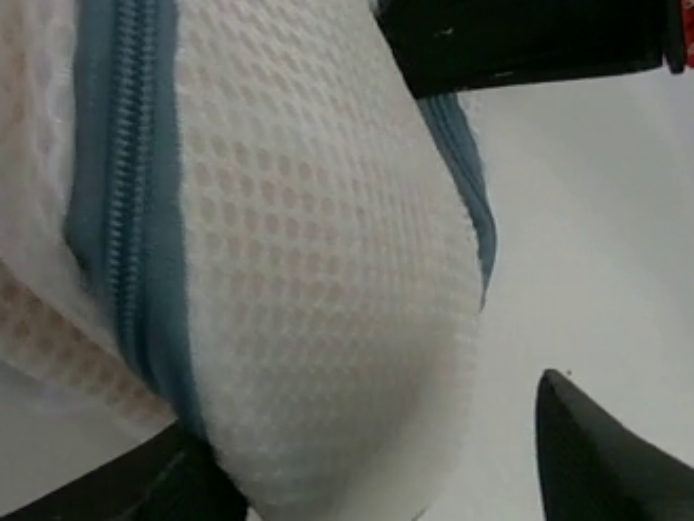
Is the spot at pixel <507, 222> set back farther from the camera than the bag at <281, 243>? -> yes
